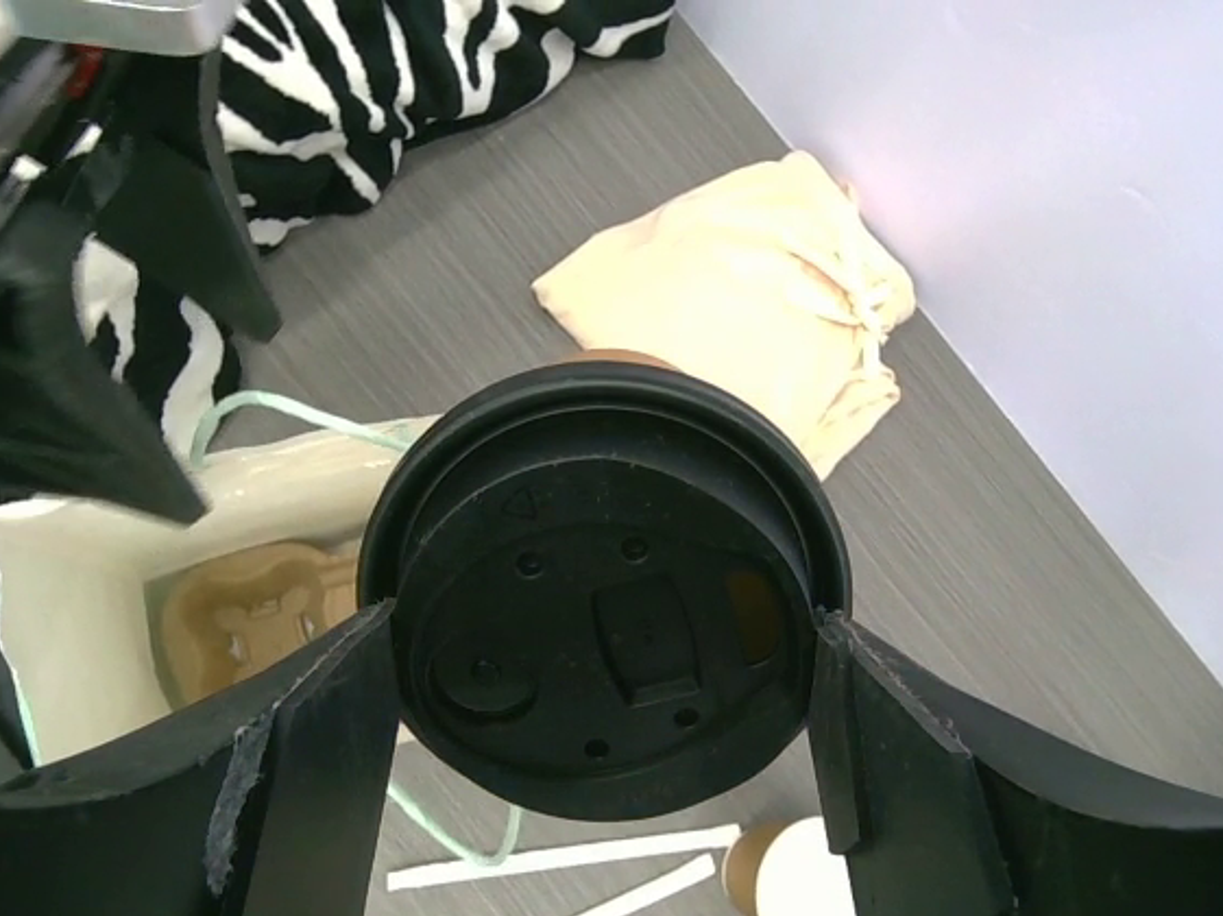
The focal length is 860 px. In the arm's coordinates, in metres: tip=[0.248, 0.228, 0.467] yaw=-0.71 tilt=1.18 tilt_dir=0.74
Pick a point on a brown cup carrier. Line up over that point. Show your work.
Brown cup carrier: pixel (245, 609)
Spot straight below the gripper: (613, 625)
Error right in the image ≈ -0.127 m
Error up in the image ≈ 0.071 m
Image right, in the arm's axes = (cos(yaw), sin(yaw)) = (cos(-0.71), sin(-0.71)) = (0.758, -0.652)
Image up, in the arm's axes = (-sin(yaw), cos(yaw)) = (0.652, 0.758)
Move = error right * image right + error up * image up = -0.127 * (0.758, -0.652) + 0.071 * (0.652, 0.758) = (-0.050, 0.137) m
Target = tip + move = (0.248, 0.228) + (-0.050, 0.137) = (0.198, 0.365) m
Length of the move = sqrt((-0.050)^2 + 0.137^2) = 0.146 m
Lined up already (within 0.02 m)? 0.146 >= 0.02, so no
